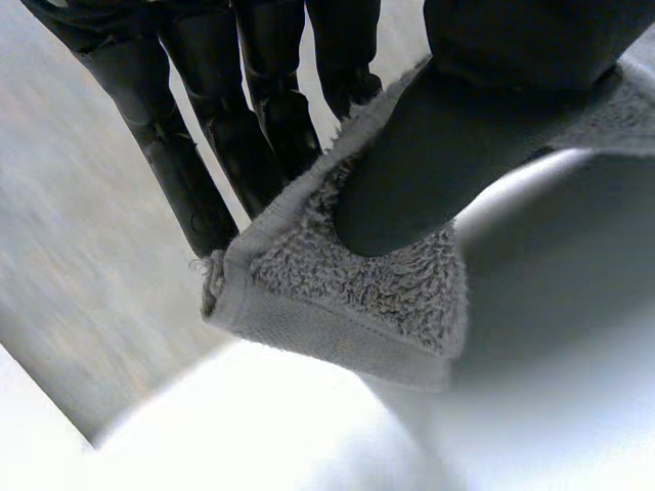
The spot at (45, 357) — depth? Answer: Roughly 52.2 cm
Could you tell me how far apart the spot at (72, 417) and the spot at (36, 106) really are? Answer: Roughly 40.7 cm
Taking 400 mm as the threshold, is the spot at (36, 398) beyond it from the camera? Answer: Yes
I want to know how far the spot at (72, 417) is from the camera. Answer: Roughly 53.9 cm
